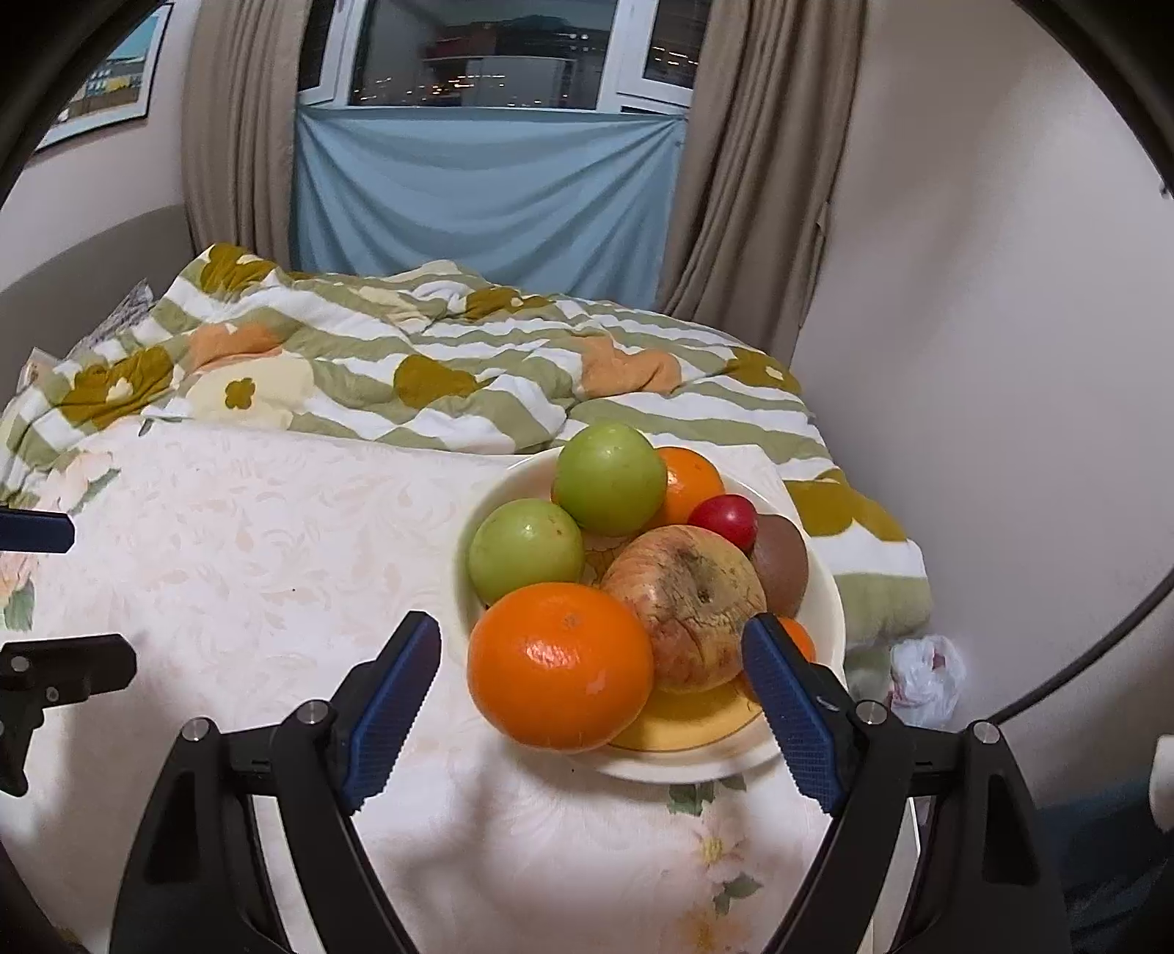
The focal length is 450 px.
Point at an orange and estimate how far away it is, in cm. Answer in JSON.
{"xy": [560, 660], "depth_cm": 12.6}
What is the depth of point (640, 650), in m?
0.132
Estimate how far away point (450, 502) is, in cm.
26.9
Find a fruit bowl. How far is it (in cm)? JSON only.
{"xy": [698, 737], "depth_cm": 17.4}
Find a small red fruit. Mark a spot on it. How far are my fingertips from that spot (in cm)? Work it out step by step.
Where the fingertips would meet: at (591, 626), depth ≈ 12.9 cm
Small red fruit: at (727, 514), depth ≈ 20.5 cm
Ahead = object depth - fingertip depth = 20.5 - 12.9 = 7.6 cm
Right of the fingertips ≈ 6.4 cm
Down from the fingertips ≈ -3.0 cm
Distance = √(ahead² + right² + down²) = √(7.6² + 6.4² + (-3.0)²) = 10.4 cm
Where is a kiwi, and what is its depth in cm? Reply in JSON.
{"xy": [780, 551], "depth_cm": 21.4}
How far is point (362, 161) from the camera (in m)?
1.034
